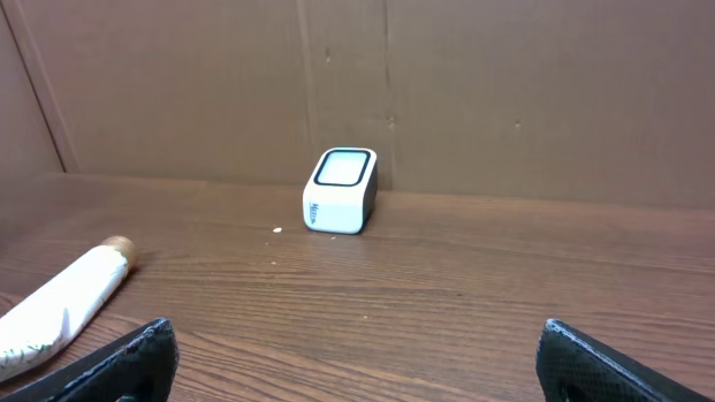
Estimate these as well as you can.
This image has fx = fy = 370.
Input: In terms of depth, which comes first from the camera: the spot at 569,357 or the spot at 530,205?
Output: The spot at 569,357
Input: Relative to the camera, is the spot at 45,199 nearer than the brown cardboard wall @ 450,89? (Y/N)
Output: N
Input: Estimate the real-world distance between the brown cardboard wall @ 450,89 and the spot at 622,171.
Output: 279 millimeters
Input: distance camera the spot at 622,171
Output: 549 millimeters
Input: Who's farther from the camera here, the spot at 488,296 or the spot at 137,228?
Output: The spot at 137,228
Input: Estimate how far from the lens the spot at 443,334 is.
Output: 348 millimeters
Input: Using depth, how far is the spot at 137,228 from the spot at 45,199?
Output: 319 millimeters
